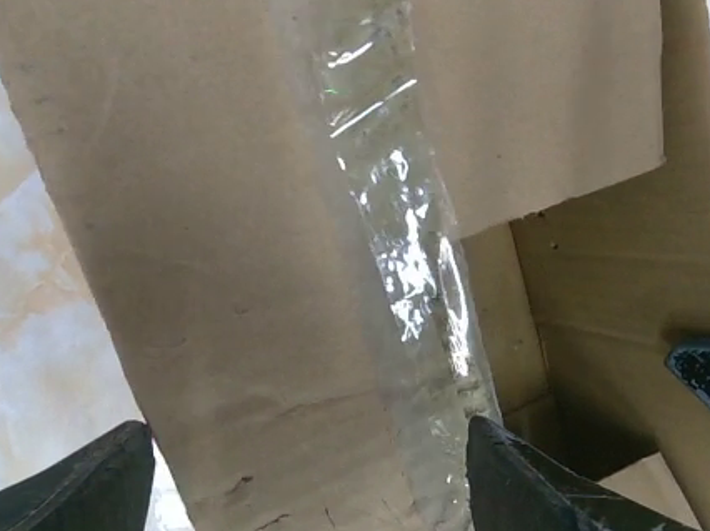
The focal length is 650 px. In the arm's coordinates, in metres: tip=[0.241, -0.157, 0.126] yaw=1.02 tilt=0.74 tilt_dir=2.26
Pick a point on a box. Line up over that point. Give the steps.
Box: at (152, 72)
Going straight down, the gripper lands at: (305, 433)
Gap right in the picture ≈ -0.030 m
Gap up in the picture ≈ 0.076 m
Picture right, in the arm's axes = (cos(yaw), sin(yaw)) = (cos(1.02), sin(1.02)) = (0.523, 0.852)
Picture up, in the arm's axes = (-sin(yaw), cos(yaw)) = (-0.852, 0.523)
Move = gap right · picture right + gap up · picture up = -0.030 · (0.523, 0.852) + 0.076 · (-0.852, 0.523) = (-0.080, 0.014) m
New position = tip + move = (0.241, -0.157) + (-0.080, 0.014) = (0.161, -0.143) m
Distance to move = √((-0.080)² + 0.014²) = 0.081 m
Lined up already (within 0.02 m)? 0.081 ≥ 0.02, so no
